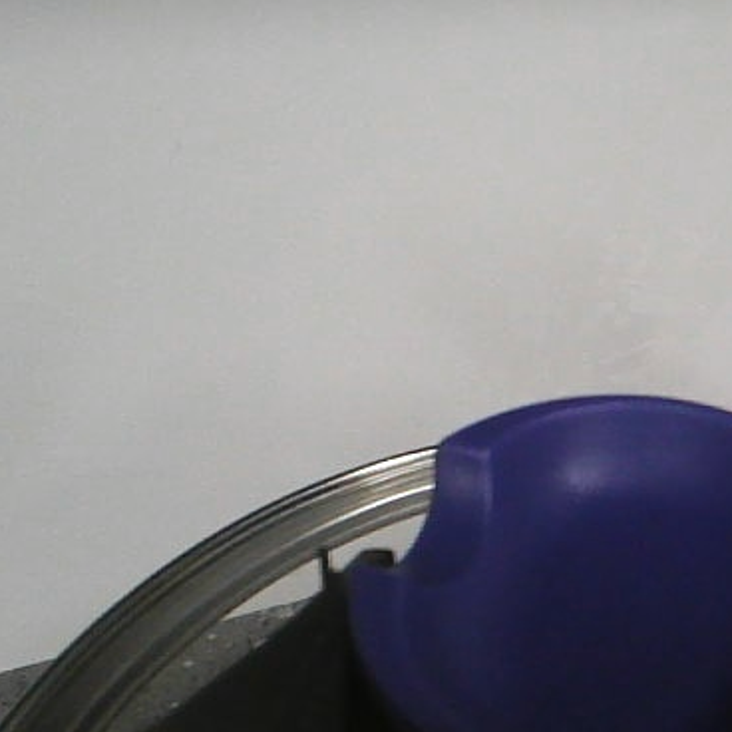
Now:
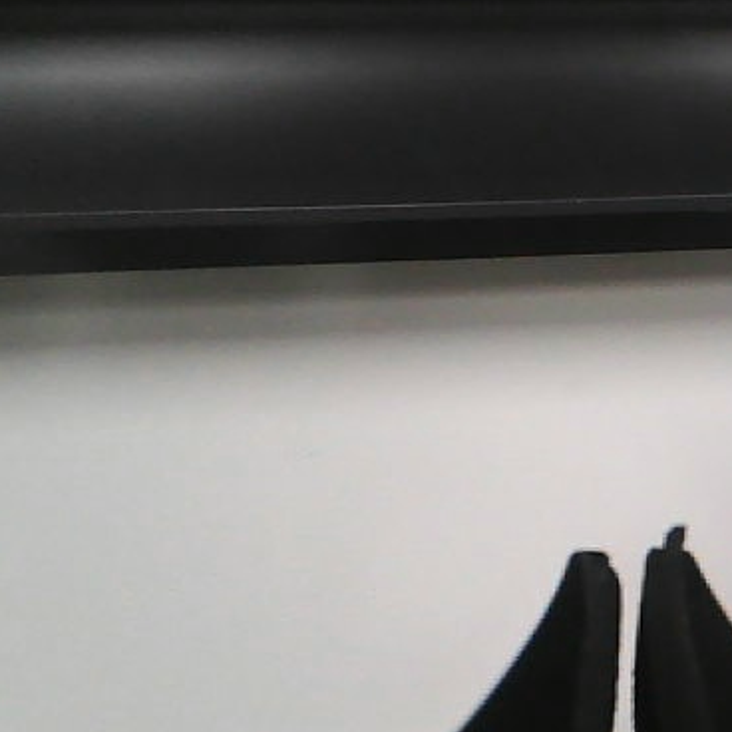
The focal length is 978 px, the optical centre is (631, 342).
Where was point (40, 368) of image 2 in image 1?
out of view
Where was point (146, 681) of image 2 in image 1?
out of view
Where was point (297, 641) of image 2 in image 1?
out of view
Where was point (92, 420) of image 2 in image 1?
out of view
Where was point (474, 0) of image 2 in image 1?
out of view
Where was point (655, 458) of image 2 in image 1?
out of view
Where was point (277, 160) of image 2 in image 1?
out of view
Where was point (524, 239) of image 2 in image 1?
out of view
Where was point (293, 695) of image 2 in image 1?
out of view
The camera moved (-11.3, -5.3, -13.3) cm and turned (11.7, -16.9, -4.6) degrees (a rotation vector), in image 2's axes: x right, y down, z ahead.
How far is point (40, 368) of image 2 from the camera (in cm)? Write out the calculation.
Same point in image 1: out of view, so can't triangulate
Estimated depth ≈ 42.7 cm
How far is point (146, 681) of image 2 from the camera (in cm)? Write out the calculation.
Same point in image 1: out of view, so can't triangulate
Estimated depth ≈ 47.6 cm
